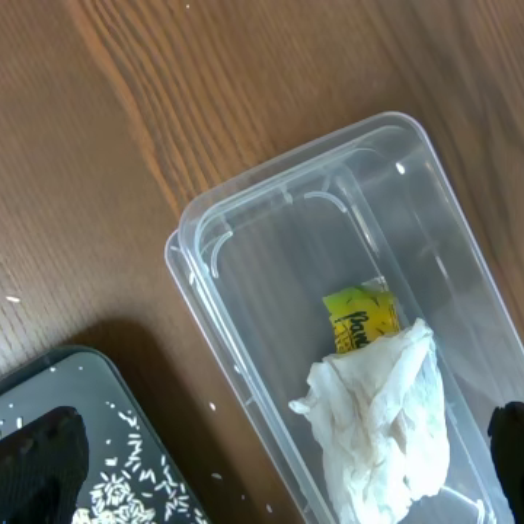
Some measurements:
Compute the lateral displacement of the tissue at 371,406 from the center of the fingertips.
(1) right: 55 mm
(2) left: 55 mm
(1)
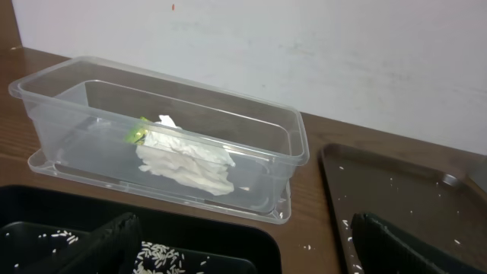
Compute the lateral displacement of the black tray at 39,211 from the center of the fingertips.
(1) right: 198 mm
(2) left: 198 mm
(2)
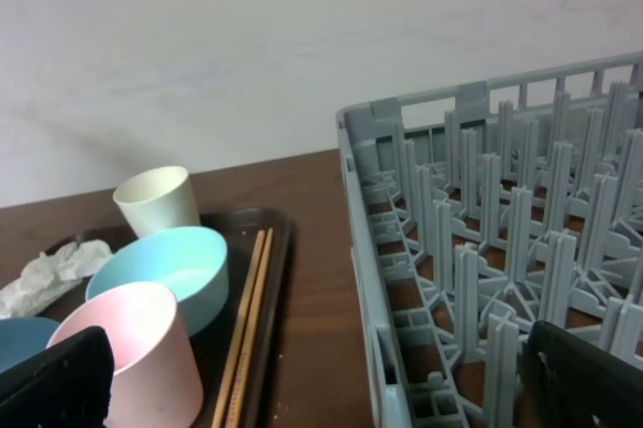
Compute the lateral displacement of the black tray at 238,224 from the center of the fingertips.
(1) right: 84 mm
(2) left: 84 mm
(2)
